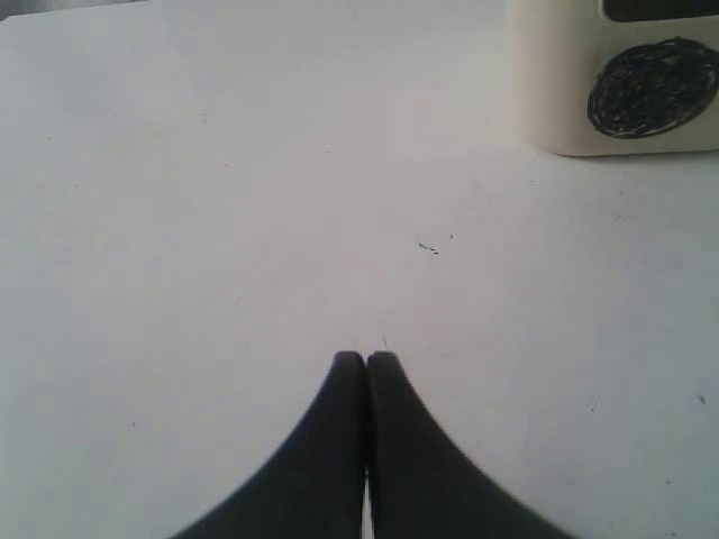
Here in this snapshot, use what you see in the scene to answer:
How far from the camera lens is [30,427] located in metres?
0.269

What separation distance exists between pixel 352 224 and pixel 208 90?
220mm

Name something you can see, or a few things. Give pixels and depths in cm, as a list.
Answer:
- circle bin (618, 79): 30.7 cm

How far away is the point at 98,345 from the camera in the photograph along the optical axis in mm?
303

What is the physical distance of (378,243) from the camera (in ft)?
1.090

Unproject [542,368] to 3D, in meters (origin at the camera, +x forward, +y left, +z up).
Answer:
(0.256, -0.085, -0.057)

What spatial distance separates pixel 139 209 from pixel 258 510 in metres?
0.355

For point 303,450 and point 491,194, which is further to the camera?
point 491,194

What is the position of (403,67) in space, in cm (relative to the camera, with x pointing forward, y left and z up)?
(46.4, -3.9, 14.8)

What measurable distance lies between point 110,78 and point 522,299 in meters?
0.433

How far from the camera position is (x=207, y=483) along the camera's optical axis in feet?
0.777

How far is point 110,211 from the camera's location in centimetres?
38.8

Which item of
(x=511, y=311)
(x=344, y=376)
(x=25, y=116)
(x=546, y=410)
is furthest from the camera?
(x=25, y=116)

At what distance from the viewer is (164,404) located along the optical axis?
26.9 centimetres

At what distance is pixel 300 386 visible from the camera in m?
0.265

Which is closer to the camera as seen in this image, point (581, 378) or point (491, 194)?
point (581, 378)

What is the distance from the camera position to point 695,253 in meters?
0.295

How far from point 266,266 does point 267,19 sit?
0.334 metres
